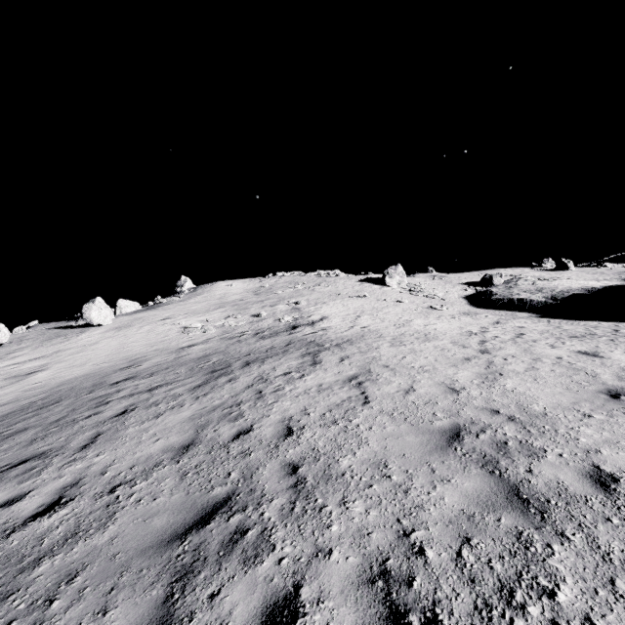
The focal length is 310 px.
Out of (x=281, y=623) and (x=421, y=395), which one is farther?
(x=421, y=395)

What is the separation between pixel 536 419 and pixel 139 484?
7.15 metres

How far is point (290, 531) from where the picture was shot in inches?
146

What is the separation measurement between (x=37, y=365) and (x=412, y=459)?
22.2 m

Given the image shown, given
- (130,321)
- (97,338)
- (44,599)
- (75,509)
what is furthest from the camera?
(130,321)

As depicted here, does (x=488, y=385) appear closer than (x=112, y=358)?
Yes

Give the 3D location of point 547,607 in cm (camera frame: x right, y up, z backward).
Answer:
(188, -237, -251)

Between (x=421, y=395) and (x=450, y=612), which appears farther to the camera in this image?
(x=421, y=395)

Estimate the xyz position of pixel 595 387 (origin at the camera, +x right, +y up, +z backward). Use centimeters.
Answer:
(651, -172, -719)

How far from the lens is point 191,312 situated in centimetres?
3066

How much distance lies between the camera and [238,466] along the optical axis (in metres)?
5.45

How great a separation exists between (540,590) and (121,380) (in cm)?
1441

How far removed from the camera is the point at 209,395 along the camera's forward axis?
9500mm

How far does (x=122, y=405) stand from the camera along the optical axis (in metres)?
9.84

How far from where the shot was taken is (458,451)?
4.93 metres

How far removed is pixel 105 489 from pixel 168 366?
9465 mm

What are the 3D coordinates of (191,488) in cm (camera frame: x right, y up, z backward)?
(-194, -284, -504)

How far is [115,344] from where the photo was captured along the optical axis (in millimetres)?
21625

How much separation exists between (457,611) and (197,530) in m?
3.06

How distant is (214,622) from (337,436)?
3.49 meters

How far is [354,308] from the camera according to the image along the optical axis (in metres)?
29.7

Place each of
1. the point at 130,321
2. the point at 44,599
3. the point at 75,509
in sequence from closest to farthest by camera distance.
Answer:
the point at 44,599, the point at 75,509, the point at 130,321

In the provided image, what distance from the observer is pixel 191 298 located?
43781 mm
